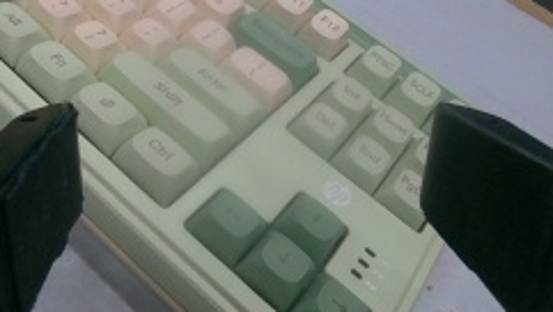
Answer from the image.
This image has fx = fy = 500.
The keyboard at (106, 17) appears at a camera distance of 17.7 centimetres.
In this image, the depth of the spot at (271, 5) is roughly 21.4 centimetres.
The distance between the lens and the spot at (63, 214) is 8.6 centimetres.
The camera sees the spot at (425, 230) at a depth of 17.9 centimetres.
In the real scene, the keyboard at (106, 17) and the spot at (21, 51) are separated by 3.5 centimetres, point to point.
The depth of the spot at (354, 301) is 14.7 centimetres.
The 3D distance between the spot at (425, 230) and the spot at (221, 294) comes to 7.7 centimetres.
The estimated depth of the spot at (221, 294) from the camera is 13.9 centimetres.
